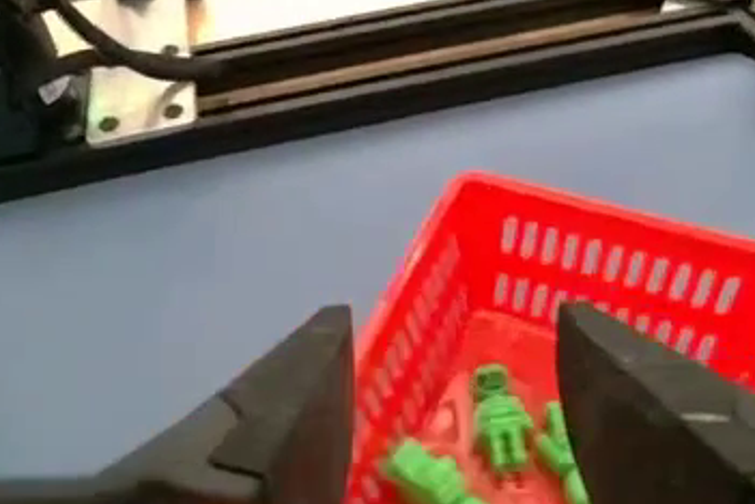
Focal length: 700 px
1. how much to nudge the hand left or right for the red basket at (678, 283)
Use cm.
right: 8.4 cm
2. What is the projected distance from the fingertips to the red basket at (678, 283) along the approach direction? Use cm.
around 10.6 cm
